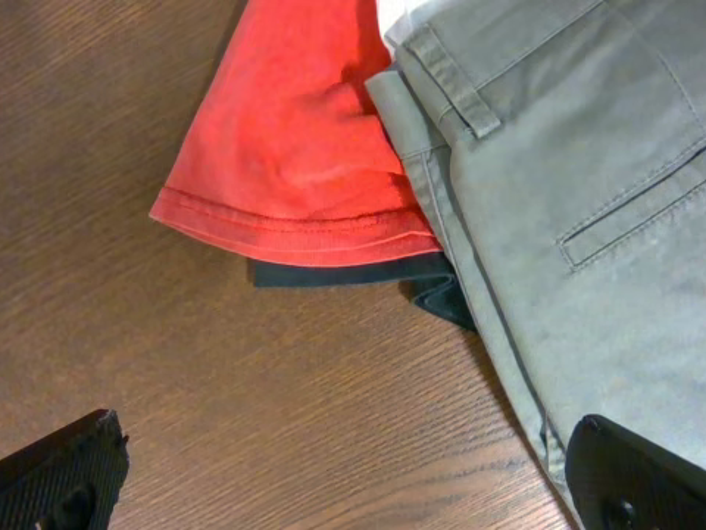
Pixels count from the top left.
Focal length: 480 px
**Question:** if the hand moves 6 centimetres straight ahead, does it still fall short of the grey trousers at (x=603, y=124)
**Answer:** Yes

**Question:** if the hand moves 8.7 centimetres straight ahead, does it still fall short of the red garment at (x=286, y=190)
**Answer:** Yes

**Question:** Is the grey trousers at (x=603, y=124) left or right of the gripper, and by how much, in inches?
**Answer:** Centering the tool tip on the grey trousers at (x=603, y=124) calls for a sideways translation of 3.9 inches right.

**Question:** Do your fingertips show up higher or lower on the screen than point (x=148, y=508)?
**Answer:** In the image, the fingertips appear higher than point (x=148, y=508).

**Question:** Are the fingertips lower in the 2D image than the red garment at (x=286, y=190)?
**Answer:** Yes.

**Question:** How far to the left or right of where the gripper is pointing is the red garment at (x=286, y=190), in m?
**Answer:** Centering the tool tip on the red garment at (x=286, y=190) calls for a sideways translation of 0.028 metres left.

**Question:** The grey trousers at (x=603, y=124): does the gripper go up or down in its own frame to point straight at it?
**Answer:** To aim directly at the grey trousers at (x=603, y=124), the end effector must shift, in its own frame, up.

